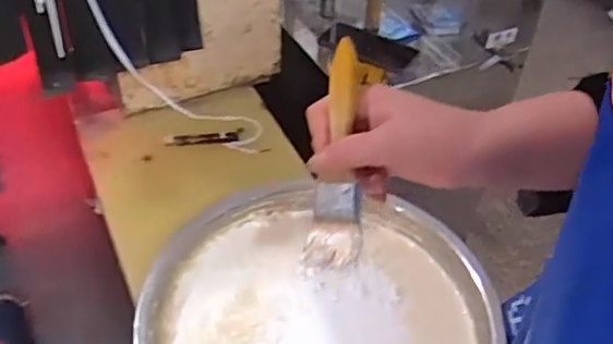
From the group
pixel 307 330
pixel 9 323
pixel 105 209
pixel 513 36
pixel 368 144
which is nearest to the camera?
pixel 368 144

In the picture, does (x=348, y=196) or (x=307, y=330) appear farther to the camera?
(x=307, y=330)

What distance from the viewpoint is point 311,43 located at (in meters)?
1.22

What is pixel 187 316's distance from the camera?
622mm

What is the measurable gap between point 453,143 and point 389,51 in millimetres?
745

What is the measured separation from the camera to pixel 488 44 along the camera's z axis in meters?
1.14

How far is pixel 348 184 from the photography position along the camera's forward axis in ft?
1.41

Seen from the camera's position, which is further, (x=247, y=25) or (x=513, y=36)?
(x=513, y=36)

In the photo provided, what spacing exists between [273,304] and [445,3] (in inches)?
32.51

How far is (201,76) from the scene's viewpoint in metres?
0.95

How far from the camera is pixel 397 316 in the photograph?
64.1 centimetres

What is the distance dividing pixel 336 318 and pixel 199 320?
0.14 meters

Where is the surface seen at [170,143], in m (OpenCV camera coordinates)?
(-0.193, -0.041, 0.902)

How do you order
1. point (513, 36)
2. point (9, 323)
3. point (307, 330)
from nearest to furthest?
point (307, 330), point (9, 323), point (513, 36)

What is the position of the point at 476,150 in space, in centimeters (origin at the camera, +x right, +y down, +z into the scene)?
(11.2, -1.4, 42.0)

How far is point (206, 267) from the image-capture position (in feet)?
2.17

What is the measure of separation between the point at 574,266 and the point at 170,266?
1.615 ft

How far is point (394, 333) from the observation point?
2.060ft

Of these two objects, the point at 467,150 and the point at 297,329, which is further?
the point at 297,329

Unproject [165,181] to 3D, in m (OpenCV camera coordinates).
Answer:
(-0.191, 0.013, 0.859)

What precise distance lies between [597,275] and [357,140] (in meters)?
0.23

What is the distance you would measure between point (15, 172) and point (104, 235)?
0.19 metres

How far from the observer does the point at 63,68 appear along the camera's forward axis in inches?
32.44
